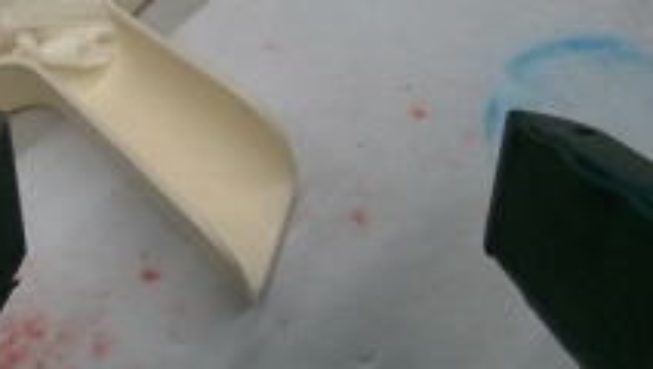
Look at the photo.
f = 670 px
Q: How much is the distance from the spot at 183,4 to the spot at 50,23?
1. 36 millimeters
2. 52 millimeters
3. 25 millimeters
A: 1. 36 millimeters
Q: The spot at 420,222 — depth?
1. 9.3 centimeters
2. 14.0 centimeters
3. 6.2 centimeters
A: 2. 14.0 centimeters
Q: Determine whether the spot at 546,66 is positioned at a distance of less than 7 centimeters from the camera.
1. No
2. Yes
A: 1. No
